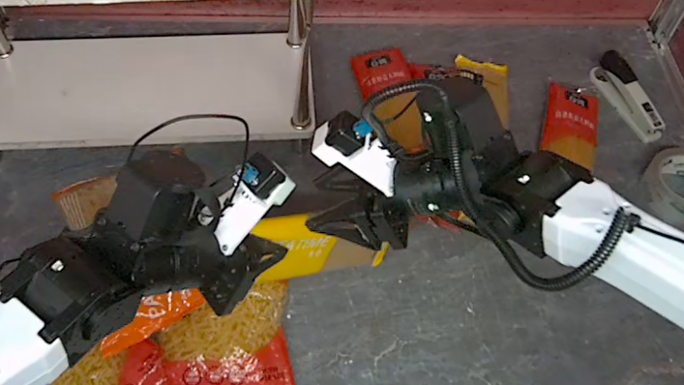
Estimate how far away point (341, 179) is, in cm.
75.7
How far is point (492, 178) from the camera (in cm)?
62.6
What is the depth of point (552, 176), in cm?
60.0
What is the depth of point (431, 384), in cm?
85.4
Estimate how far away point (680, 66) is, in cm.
124.4
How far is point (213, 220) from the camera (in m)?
0.670
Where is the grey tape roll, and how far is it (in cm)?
(682, 184), 103.0 cm
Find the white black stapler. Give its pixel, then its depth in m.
(610, 74), 1.117 m
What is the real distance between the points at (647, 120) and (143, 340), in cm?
79.5
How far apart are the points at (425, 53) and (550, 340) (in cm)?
50.7
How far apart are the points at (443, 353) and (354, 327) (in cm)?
11.5
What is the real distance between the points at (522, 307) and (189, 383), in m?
0.435
